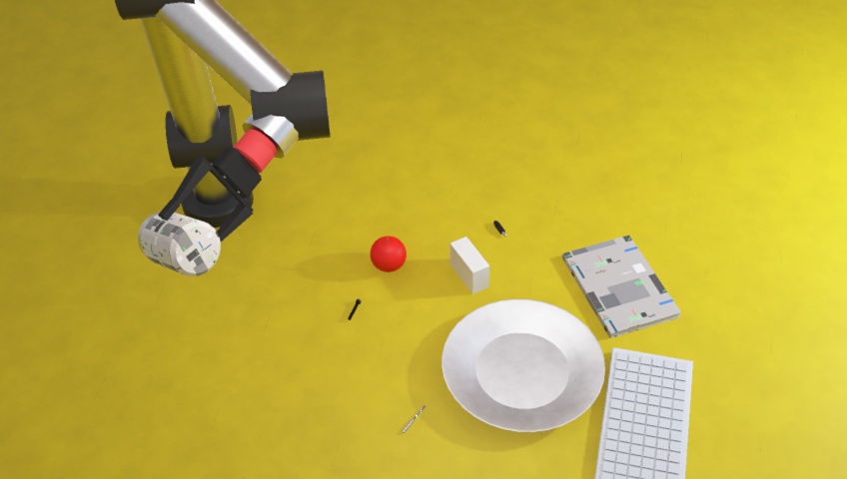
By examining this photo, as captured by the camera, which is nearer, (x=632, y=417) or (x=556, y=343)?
(x=632, y=417)

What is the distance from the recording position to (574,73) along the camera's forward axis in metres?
2.181

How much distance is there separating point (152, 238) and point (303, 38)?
96.4cm

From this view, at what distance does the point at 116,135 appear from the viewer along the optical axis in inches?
81.53

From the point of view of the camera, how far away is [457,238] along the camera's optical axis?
1.857 metres

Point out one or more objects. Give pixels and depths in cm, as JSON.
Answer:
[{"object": "box", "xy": [469, 264], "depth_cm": 173.5}, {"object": "plate", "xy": [523, 365], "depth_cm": 165.5}]

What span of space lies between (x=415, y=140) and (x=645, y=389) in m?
0.723

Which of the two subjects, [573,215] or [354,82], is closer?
[573,215]

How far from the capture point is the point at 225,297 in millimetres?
1770

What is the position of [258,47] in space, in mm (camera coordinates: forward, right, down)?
(1505, -246, -286)

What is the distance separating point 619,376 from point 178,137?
850mm

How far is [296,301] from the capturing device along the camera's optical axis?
1761 millimetres

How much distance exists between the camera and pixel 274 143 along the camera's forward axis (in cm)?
151.1

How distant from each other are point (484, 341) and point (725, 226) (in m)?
0.526

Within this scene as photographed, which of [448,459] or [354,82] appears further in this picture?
[354,82]

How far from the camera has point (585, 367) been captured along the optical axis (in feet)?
5.377

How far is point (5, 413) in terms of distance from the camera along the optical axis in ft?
5.299

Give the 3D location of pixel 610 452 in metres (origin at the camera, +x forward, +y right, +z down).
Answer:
(1.527, 0.283, 0.322)
